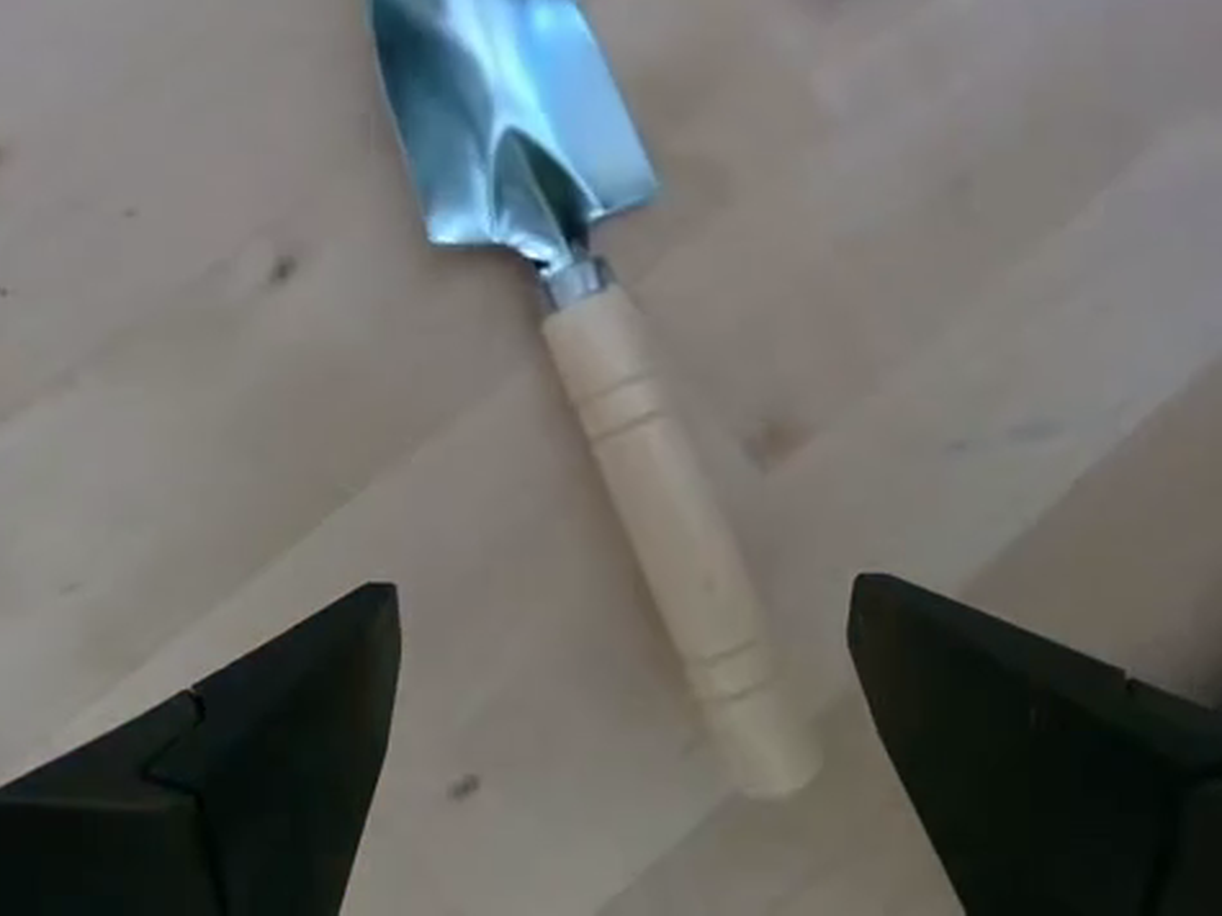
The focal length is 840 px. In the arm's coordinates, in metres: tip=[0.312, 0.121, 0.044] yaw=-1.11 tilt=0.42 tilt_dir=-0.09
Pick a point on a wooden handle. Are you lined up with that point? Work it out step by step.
Wooden handle: pixel (665, 495)
Where the gripper would land: (538, 564)
Gap right in the image ≈ 0.024 m
Gap up in the image ≈ 0.013 m
Image right, in the arm's axes = (cos(yaw), sin(yaw)) = (cos(-1.11), sin(-1.11)) = (0.445, -0.896)
Image up, in the arm's axes = (-sin(yaw), cos(yaw)) = (0.896, 0.445)
Move = gap right · image right + gap up · image up = 0.024 · (0.445, -0.896) + 0.013 · (0.896, 0.445) = (0.022, -0.016) m
Goal = tip + move = (0.312, 0.121) + (0.022, -0.016) = (0.334, 0.105) m
Distance to move = √(0.022² + (-0.016)²) = 0.027 m
Lined up (within 0.02 m)? 0.027 ≥ 0.02, so no
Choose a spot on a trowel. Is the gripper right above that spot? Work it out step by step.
Trowel: pixel (526, 158)
Where the gripper would land: (538, 564)
Gap right in the image ≈ -0.004 m
Gap up in the image ≈ 0.072 m
Image right, in the arm's axes = (cos(yaw), sin(yaw)) = (cos(-1.11), sin(-1.11)) = (0.445, -0.896)
Image up, in the arm's axes = (-sin(yaw), cos(yaw)) = (0.896, 0.445)
Move = gap right · image right + gap up · image up = -0.004 · (0.445, -0.896) + 0.072 · (0.896, 0.445) = (0.063, 0.036) m
Goal = tip + move = (0.312, 0.121) + (0.063, 0.036) = (0.375, 0.157) m
Distance to move = √(0.063² + 0.036²) = 0.073 m
Lined up (within 0.02 m)? 0.073 ≥ 0.02, so no
